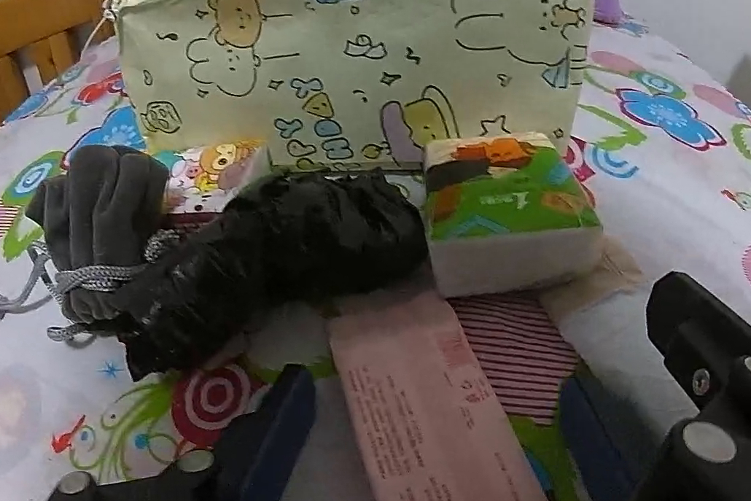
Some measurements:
Guess how far the yellow cartoon fabric bin near x=357, y=55 is from the lens. Use a full sentence.
From the viewpoint of this photo, the yellow cartoon fabric bin near x=357, y=55 is 15.2 cm away.
7 cm wide hole, the green tissue pack near x=501, y=206 pass or not
yes
Need depth of the green tissue pack near x=501, y=206 from the camera. Use a full sentence.
Looking through the camera, the green tissue pack near x=501, y=206 is about 13.6 cm away.
What distance is the pink packet near x=442, y=449 from the camera at? Use a full sentence.
As far as I can tell, the pink packet near x=442, y=449 is 10.3 cm from the camera.
Find which of the grey drawstring pouch near x=95, y=221 and the small cartoon tissue pack near x=219, y=179 lies farther from the camera. Use a full sentence.
In this photo, of the grey drawstring pouch near x=95, y=221 and the small cartoon tissue pack near x=219, y=179, the more distant one is the small cartoon tissue pack.
The grey drawstring pouch near x=95, y=221 to the yellow cartoon fabric bin near x=357, y=55, how far? Use a full sentence.
The distance separating the grey drawstring pouch near x=95, y=221 and the yellow cartoon fabric bin near x=357, y=55 is roughly 10.8 cm.
